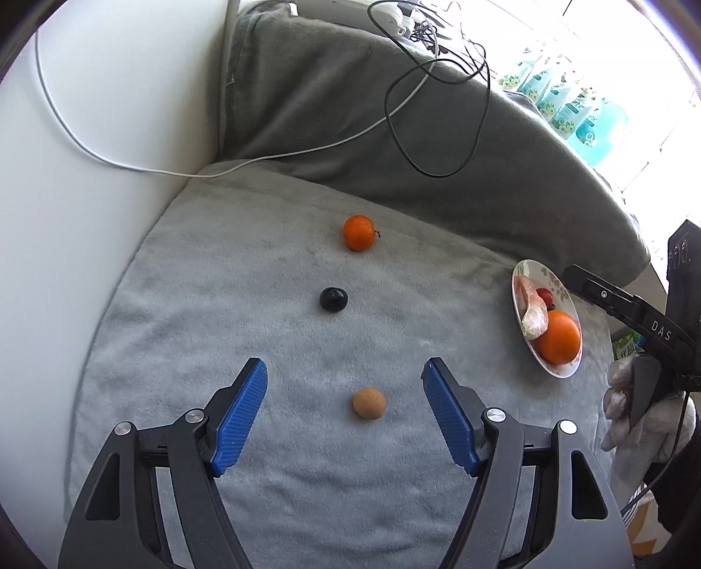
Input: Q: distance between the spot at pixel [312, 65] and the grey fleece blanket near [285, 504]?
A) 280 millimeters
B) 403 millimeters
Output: B
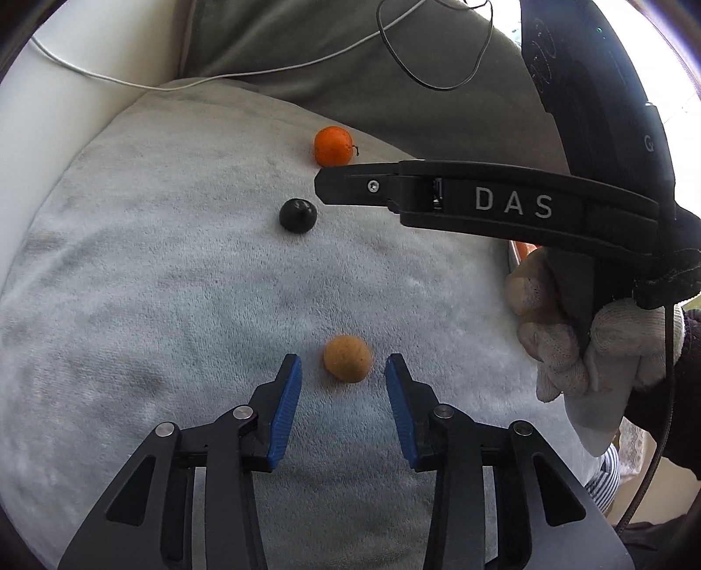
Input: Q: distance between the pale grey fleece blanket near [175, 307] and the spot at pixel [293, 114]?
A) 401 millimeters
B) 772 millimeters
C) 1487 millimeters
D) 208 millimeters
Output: D
